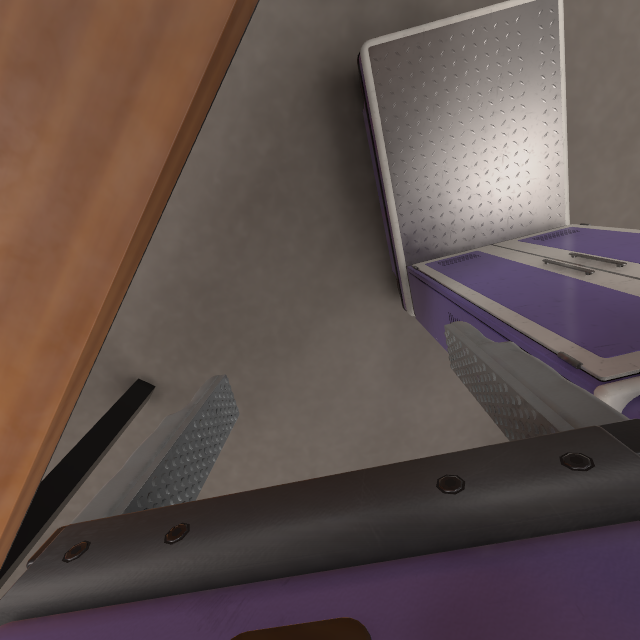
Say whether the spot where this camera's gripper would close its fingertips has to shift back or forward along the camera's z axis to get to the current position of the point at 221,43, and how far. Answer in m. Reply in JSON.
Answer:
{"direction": "forward", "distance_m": 0.125}

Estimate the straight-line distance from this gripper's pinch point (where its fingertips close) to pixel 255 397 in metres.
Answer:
1.29

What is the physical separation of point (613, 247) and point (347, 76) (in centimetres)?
85.6

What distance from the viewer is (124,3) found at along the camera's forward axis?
291mm

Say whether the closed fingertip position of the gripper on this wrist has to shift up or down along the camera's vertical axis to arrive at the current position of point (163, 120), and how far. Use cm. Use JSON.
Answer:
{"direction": "up", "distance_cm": 20.1}

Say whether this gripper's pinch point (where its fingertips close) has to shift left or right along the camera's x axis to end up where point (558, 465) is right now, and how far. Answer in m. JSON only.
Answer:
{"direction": "right", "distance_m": 0.031}

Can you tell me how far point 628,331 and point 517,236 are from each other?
0.71 meters

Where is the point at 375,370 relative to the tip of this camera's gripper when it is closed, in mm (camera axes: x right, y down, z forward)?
(206, 169, 1217)

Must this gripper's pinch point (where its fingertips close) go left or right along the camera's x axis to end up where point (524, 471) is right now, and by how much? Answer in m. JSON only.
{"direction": "right", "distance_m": 0.026}

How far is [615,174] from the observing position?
3.974ft

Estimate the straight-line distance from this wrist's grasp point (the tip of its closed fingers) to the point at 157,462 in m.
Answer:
0.09

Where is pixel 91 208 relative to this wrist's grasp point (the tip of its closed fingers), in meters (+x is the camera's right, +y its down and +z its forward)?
(-0.221, -0.130, 0.154)

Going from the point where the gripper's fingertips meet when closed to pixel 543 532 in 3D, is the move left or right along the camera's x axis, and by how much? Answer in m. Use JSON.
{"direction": "right", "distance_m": 0.023}

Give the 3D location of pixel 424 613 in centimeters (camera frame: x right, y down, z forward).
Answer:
(1.2, 3.5, 4.3)

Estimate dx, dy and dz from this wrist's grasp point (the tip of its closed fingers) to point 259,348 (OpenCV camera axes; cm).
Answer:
(-23.4, 8.0, 116.9)

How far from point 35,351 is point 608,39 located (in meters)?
1.62

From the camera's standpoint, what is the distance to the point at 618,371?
1.241ft

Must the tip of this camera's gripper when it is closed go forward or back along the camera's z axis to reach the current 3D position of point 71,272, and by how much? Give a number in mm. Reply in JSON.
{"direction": "forward", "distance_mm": 171}

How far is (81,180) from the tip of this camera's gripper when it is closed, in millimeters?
309

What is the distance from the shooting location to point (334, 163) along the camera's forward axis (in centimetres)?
116.6
